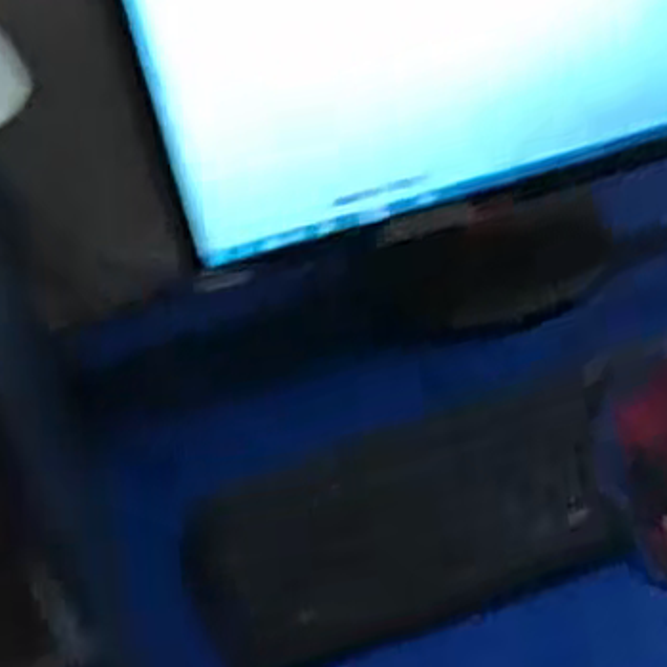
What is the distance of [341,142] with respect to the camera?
896 mm

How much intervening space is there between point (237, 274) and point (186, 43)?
0.182m

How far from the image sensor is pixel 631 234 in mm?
995

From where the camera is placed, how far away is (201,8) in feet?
2.662

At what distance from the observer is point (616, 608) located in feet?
2.763

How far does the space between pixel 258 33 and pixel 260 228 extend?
0.148 meters

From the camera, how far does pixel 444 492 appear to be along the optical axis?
2.810ft

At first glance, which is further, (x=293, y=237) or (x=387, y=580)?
(x=293, y=237)

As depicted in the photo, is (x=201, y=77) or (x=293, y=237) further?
(x=293, y=237)

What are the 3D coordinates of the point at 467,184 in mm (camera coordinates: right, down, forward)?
(96, -105, 952)

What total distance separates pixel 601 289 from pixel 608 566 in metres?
0.257

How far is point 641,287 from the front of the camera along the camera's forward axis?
3.300ft

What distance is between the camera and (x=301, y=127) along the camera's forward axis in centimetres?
88.2

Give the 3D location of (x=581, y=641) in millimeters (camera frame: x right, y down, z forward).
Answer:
(160, 198, 838)

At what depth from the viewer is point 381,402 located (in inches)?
39.83

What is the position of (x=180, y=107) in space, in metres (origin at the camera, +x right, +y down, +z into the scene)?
(-0.096, -0.141, 0.856)

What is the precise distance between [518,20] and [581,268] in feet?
0.673

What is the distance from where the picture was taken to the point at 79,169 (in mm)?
835

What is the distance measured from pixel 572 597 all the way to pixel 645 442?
11.1cm

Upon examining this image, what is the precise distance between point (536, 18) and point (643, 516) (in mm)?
333
